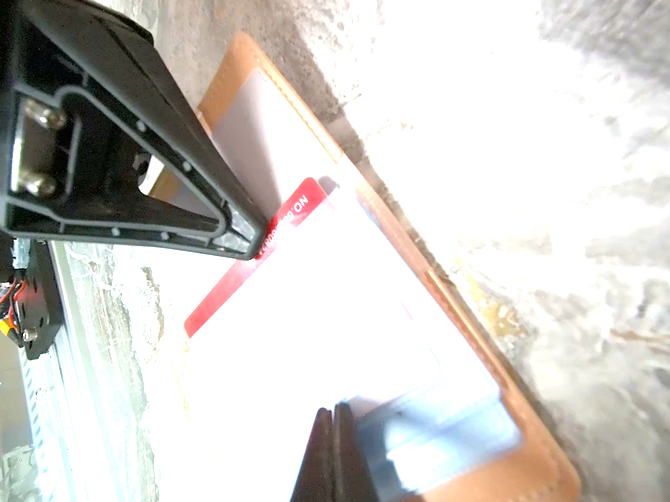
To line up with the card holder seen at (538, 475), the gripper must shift right.
